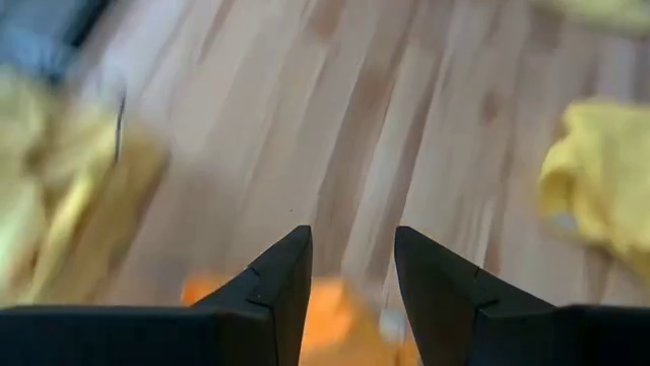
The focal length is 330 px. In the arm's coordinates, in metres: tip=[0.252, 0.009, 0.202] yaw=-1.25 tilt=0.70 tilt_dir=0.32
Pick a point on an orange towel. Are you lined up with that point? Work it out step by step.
Orange towel: at (330, 315)
Spot straight below the gripper: (339, 283)
Gap right in the image: about -0.009 m
Gap up in the image: about -0.028 m
Image right, in the arm's axes = (cos(yaw), sin(yaw)) = (cos(-1.25), sin(-1.25)) = (0.315, -0.949)
Image up, in the arm's axes = (-sin(yaw), cos(yaw)) = (0.949, 0.315)
Move = gap right * image right + gap up * image up = -0.009 * (0.315, -0.949) + (-0.028) * (0.949, 0.315) = (-0.029, 0.000) m
Goal = tip + move = (0.252, 0.009) + (-0.029, 0.000) = (0.223, 0.009) m
Length of the move = sqrt((-0.029)^2 + 0.000^2) = 0.029 m
Lined up (within 0.02 m)? 0.029 >= 0.02, so no
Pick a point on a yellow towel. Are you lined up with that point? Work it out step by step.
Yellow towel: at (600, 188)
Spot straight below the gripper: (339, 283)
Gap right in the image: about 0.255 m
Gap up in the image: about 0.086 m
Image right, in the arm's axes = (cos(yaw), sin(yaw)) = (cos(-1.25), sin(-1.25)) = (0.315, -0.949)
Image up, in the arm's axes = (-sin(yaw), cos(yaw)) = (0.949, 0.315)
Move = gap right * image right + gap up * image up = 0.255 * (0.315, -0.949) + 0.086 * (0.949, 0.315) = (0.162, -0.215) m
Goal = tip + move = (0.252, 0.009) + (0.162, -0.215) = (0.414, -0.206) m
Length of the move = sqrt(0.162^2 + (-0.215)^2) = 0.269 m
Lined up (within 0.02 m)? 0.269 >= 0.02, so no
